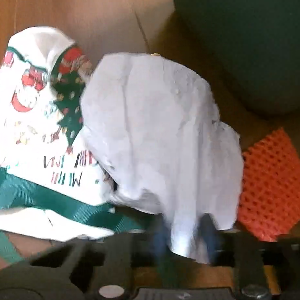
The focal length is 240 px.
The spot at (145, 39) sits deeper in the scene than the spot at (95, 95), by 0.085m.
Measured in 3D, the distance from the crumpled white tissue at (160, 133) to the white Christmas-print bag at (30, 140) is 0.118m.
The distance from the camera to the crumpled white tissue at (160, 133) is 0.147m.
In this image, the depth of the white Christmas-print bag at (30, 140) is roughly 0.191m.
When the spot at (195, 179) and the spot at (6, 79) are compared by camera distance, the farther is the spot at (6, 79).
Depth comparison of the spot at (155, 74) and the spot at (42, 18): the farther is the spot at (42, 18).
